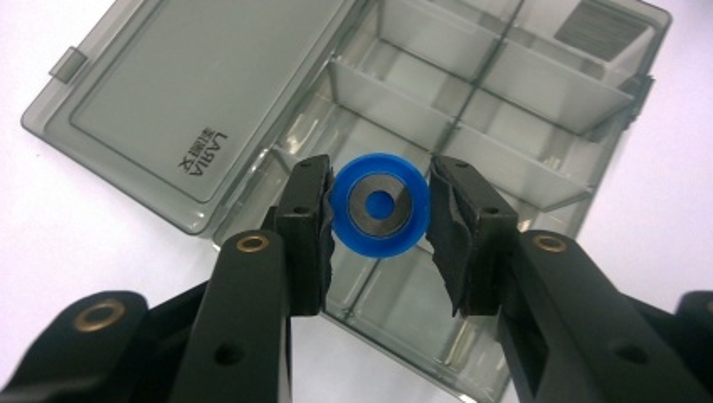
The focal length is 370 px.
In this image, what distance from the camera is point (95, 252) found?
19.0 centimetres

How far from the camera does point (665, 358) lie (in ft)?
0.14

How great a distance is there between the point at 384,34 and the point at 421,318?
0.16 m

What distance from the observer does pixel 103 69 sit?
0.689ft

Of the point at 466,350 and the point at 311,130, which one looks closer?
the point at 466,350

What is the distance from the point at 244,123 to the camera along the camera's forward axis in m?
0.19

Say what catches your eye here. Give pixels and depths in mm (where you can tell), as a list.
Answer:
- divider (471, 141): 167 mm
- blue ring (375, 202)

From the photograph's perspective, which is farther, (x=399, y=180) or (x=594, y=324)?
(x=399, y=180)

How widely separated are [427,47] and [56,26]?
0.23 meters

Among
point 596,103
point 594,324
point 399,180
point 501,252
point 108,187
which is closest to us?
point 594,324

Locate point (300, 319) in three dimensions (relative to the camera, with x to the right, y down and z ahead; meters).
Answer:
(-0.028, 0.059, 0.182)

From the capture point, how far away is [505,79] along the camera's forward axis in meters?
0.19

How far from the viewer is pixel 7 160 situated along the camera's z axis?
20.2cm

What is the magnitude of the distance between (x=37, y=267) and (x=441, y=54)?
0.24 meters

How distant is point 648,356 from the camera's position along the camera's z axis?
0.04 metres

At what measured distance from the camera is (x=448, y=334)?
17.9 cm

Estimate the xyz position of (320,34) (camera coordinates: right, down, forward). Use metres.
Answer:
(-0.021, -0.097, 0.210)

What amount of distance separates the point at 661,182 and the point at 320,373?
0.20m
